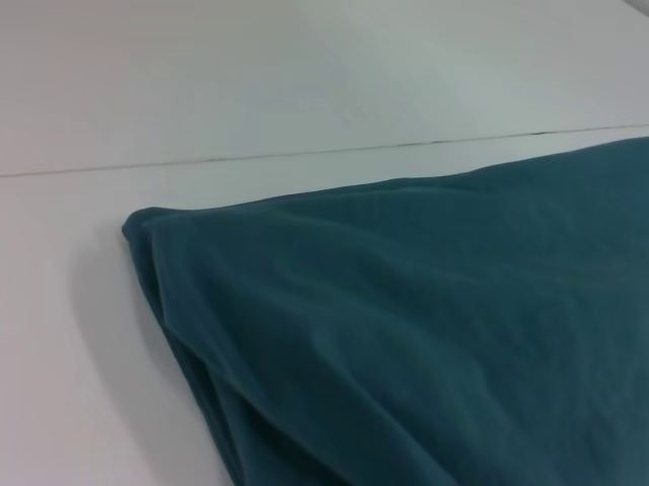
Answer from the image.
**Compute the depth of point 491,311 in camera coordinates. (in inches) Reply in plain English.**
In camera coordinates, point 491,311 has a depth of 12.9 in.

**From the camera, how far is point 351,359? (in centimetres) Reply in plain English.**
Looking through the camera, point 351,359 is about 27.7 cm away.

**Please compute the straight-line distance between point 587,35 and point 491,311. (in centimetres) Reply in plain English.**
A string stretched from point 587,35 to point 491,311 would measure 55.7 cm.

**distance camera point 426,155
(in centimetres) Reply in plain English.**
In this image, the depth of point 426,155 is roughly 43.4 cm.

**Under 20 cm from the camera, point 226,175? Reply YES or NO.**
NO.

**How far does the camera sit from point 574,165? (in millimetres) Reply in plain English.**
The range from the camera to point 574,165 is 474 mm.

